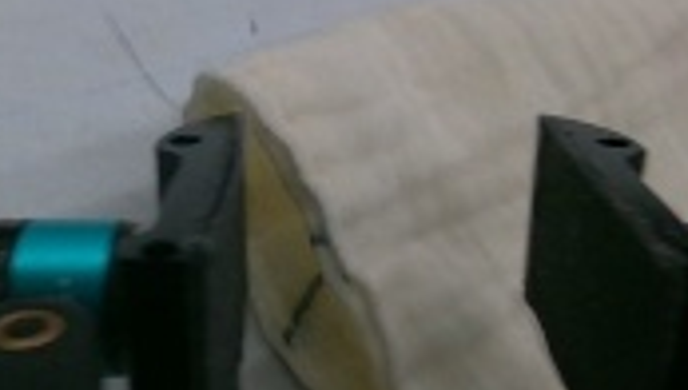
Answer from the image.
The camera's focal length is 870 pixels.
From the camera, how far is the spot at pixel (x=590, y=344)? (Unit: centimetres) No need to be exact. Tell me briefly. Around 9 centimeters.
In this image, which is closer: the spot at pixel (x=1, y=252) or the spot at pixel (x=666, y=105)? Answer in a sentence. The closer one is the spot at pixel (x=1, y=252).
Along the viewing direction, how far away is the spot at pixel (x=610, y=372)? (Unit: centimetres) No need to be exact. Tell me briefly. 8 centimeters.
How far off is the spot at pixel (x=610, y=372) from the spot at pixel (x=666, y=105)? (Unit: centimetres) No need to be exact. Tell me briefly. Somewhere around 8 centimeters.
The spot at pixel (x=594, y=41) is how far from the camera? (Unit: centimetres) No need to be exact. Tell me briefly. Approximately 15 centimeters.
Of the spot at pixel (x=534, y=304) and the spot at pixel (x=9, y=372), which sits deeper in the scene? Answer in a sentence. The spot at pixel (x=534, y=304) is further.
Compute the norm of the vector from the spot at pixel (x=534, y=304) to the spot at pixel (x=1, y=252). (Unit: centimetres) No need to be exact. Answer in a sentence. I get 6 centimeters.
